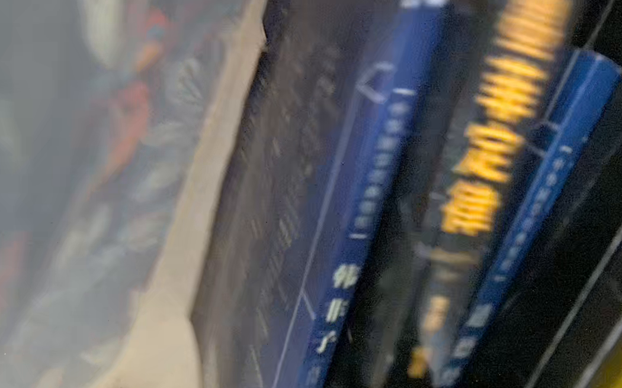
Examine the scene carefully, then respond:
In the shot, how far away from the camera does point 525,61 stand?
5.3 centimetres

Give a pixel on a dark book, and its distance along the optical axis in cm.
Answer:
(507, 109), 5.5 cm

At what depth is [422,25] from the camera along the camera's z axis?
0.06 metres

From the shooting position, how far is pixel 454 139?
0.186 ft

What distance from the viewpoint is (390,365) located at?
0.225 ft

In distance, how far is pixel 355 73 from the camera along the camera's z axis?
0.07 metres

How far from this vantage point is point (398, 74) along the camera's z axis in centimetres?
6.3

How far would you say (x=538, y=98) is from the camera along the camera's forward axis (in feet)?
0.18

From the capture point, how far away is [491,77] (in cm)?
5.4

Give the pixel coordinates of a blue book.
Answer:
[309, 201]
